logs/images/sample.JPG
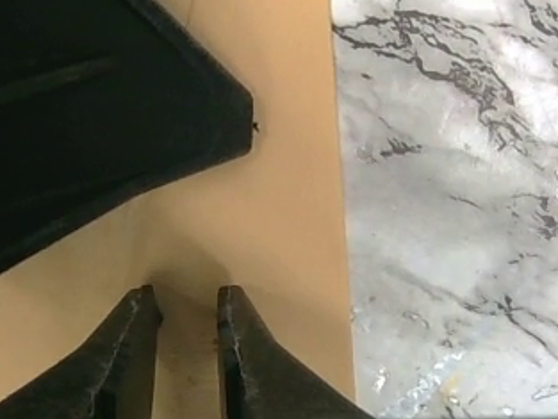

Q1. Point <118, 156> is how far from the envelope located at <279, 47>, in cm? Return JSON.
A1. {"value_cm": 4}

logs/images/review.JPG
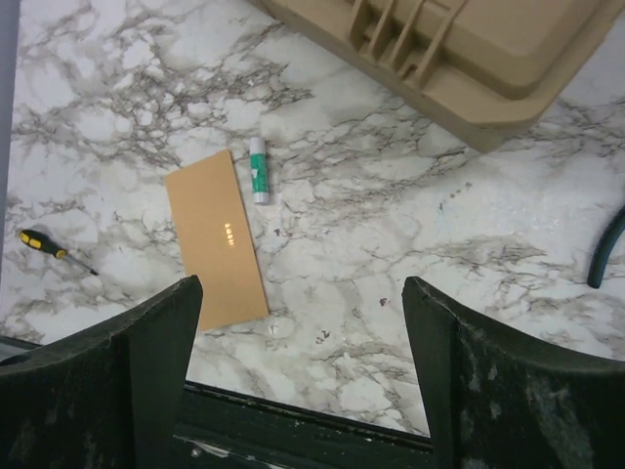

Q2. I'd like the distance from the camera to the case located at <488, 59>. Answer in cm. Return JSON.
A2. {"value_cm": 20}

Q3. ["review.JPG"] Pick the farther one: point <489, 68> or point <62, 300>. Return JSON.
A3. {"value": "point <62, 300>"}

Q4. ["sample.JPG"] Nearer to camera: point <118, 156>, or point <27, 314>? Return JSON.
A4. {"value": "point <118, 156>"}

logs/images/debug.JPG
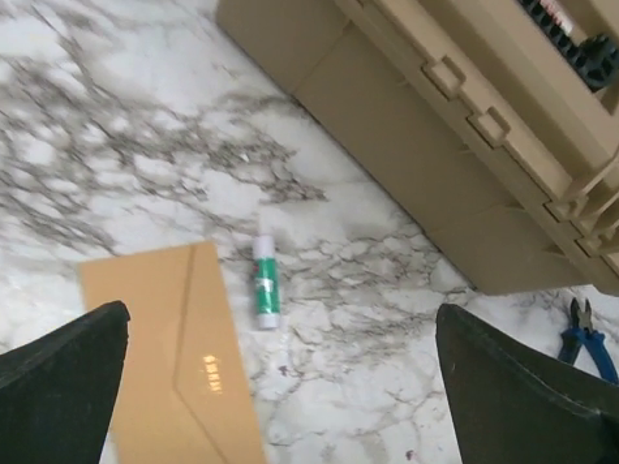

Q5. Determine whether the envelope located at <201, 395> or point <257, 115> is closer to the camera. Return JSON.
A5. {"value": "envelope located at <201, 395>"}

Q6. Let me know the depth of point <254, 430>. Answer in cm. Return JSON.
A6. {"value_cm": 42}

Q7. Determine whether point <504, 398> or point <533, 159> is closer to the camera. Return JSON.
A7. {"value": "point <504, 398>"}

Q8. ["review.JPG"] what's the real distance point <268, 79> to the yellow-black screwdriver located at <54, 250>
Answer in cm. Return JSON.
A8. {"value_cm": 43}

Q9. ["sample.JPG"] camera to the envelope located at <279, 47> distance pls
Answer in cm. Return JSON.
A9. {"value_cm": 14}

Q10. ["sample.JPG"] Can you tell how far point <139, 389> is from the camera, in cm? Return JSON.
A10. {"value_cm": 14}

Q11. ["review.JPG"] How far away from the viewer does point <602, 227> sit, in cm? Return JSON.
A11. {"value_cm": 36}

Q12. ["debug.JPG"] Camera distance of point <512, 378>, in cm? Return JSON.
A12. {"value_cm": 9}

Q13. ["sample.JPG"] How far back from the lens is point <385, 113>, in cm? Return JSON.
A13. {"value_cm": 14}

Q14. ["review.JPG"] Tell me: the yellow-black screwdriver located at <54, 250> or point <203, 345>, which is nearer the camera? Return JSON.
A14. {"value": "point <203, 345>"}

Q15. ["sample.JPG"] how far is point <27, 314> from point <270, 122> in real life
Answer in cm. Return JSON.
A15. {"value_cm": 7}

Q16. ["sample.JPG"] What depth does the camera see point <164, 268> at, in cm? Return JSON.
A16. {"value_cm": 15}

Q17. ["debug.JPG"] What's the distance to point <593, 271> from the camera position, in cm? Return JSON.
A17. {"value_cm": 40}

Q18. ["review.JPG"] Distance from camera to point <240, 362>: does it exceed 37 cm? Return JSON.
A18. {"value": true}

